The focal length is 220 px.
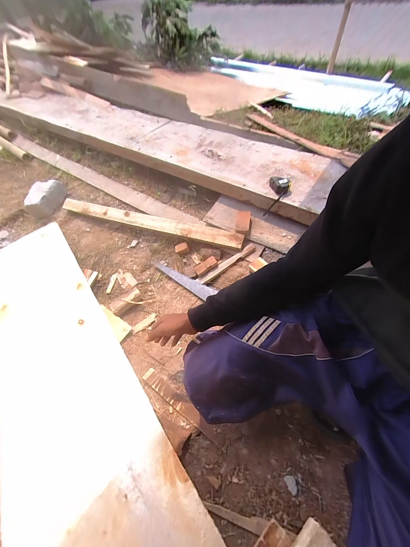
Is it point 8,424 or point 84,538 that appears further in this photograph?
point 8,424

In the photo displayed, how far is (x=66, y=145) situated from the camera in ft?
4.753

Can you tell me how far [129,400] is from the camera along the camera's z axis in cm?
50.3

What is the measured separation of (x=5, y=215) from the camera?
1.207 metres

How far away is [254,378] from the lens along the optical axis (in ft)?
1.477

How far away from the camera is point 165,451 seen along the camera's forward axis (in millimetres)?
422

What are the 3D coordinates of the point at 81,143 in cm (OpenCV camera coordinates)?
(-79.9, -84.1, 139.4)

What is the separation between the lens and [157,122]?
1310mm

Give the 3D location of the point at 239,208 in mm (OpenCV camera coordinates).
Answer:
(155, -292, 971)

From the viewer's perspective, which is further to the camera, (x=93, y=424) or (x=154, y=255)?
(x=154, y=255)

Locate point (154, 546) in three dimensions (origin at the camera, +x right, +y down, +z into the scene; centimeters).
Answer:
(-8.2, 43.7, 34.5)

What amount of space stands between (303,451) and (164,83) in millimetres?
2806

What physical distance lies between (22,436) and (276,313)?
63.3cm

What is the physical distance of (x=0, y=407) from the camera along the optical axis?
1.786 feet

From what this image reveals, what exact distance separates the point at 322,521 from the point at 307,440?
5.39 inches

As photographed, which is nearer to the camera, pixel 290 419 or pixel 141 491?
pixel 141 491

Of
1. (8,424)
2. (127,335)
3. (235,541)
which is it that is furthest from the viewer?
(127,335)

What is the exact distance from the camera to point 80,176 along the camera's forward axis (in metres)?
1.310

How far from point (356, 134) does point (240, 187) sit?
98.7 centimetres

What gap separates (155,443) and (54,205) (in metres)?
1.276

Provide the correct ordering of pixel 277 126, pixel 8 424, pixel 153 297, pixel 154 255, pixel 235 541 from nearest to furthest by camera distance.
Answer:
pixel 235 541 < pixel 8 424 < pixel 153 297 < pixel 154 255 < pixel 277 126

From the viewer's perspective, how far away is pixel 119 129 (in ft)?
4.369

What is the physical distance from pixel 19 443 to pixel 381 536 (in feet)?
2.266
